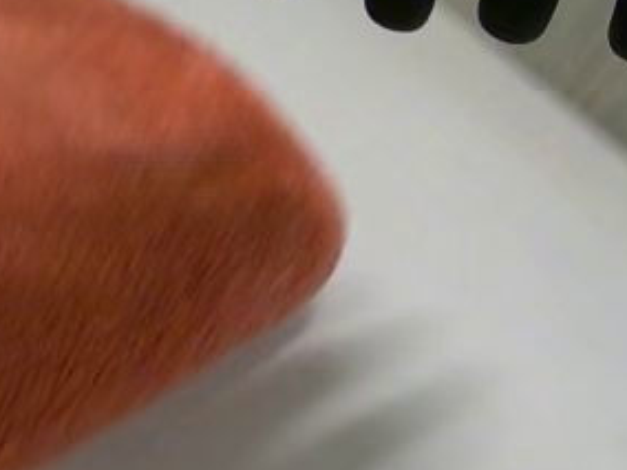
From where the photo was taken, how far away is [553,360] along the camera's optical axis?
32.8cm

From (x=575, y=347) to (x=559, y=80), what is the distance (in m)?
0.369

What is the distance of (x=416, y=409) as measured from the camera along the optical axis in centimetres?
25.9

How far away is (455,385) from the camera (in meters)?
0.280

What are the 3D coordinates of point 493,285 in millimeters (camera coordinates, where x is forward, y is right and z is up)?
(351, 71, -21)

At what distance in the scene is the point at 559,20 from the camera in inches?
26.20

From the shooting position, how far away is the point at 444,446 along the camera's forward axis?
0.251 meters

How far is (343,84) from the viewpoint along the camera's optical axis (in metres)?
0.447

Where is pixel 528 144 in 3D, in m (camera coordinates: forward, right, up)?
(0.533, 0.126, 0.052)

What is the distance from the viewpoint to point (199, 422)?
0.210 metres

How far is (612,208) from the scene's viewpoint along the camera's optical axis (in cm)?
52.0

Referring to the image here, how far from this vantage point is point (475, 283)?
0.345 meters

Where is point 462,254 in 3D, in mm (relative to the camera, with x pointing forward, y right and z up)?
(360, 60, -9)

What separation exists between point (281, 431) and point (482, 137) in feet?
1.019
